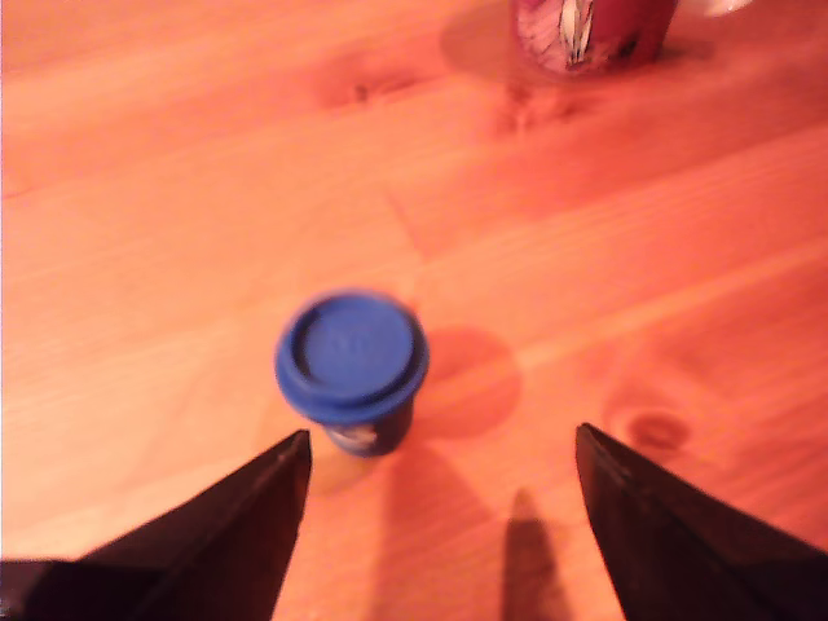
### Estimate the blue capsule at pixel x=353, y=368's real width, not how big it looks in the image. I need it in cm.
3.5 cm.

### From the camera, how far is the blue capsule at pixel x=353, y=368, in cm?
13.1 cm.

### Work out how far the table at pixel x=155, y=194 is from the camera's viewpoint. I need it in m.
0.228 m.

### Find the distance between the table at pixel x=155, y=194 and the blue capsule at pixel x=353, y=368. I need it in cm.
14.3 cm.

